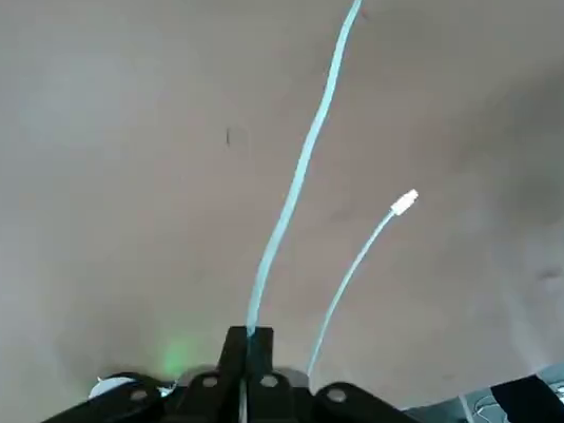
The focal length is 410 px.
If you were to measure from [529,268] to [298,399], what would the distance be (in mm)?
542

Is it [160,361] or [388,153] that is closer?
[388,153]

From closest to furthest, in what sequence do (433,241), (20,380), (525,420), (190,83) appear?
(190,83) < (433,241) < (20,380) < (525,420)

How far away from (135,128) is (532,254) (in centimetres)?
53.3

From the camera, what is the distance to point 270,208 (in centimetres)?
53.3

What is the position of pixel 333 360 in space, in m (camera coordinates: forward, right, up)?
(0.624, 0.079, -0.228)

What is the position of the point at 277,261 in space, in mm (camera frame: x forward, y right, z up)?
(562, -6, -68)

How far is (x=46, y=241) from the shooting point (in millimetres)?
576

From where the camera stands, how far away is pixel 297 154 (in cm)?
50.2

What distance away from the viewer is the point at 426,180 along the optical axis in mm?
504

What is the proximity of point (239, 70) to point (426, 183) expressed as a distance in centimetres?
26.1

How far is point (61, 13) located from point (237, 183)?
0.278m

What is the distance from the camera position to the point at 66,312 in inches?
24.59

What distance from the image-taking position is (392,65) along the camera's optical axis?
0.456 metres

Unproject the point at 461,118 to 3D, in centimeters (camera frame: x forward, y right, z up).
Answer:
(47.3, 20.5, 10.7)

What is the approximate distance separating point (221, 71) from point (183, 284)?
11.86 inches

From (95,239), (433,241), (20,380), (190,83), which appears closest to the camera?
(190,83)

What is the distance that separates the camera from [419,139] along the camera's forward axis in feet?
1.592

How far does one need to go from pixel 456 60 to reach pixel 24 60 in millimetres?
499

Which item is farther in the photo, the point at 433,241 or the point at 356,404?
the point at 433,241

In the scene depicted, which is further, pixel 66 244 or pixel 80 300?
pixel 80 300

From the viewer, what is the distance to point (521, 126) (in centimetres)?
47.1

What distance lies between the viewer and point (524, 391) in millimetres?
1152
